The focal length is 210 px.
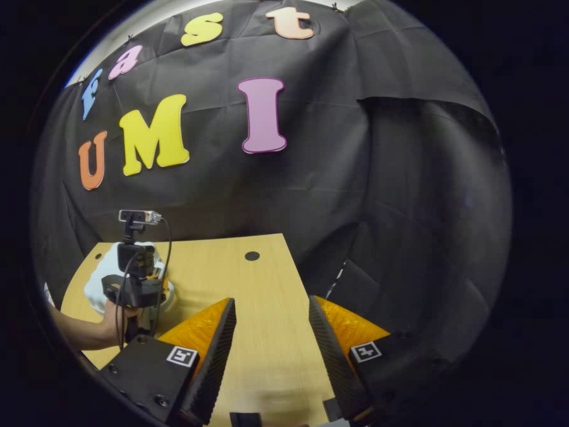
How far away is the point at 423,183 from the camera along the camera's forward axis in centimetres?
56.3

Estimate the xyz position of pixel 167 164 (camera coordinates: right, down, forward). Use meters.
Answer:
(-0.426, -0.219, 0.663)

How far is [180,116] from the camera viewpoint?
60.2cm

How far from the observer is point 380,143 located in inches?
28.11

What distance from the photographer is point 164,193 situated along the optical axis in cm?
70.4

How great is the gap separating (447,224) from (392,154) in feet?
1.132

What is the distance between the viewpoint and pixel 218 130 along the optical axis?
2.145 ft

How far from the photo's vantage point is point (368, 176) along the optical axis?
817mm

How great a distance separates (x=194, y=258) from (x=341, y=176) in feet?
2.234

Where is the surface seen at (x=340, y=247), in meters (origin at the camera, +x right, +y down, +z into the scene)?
(0.272, 0.180, 0.965)

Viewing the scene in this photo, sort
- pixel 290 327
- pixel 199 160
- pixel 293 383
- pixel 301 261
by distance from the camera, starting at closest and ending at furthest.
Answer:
pixel 293 383
pixel 290 327
pixel 199 160
pixel 301 261

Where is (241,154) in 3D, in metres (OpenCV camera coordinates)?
(-0.150, -0.241, 0.706)

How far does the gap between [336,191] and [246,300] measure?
589 mm

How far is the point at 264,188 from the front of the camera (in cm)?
77.7

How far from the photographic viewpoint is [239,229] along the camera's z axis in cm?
83.1

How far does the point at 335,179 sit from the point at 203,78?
67.8 centimetres

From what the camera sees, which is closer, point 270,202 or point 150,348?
point 150,348

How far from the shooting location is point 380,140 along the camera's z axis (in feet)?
2.311

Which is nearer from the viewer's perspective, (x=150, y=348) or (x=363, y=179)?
(x=150, y=348)

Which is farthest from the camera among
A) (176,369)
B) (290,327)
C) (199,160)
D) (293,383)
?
(199,160)

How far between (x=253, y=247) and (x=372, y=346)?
28.83 inches

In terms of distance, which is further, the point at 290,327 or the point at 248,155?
the point at 248,155

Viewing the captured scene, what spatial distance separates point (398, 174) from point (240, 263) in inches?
26.44
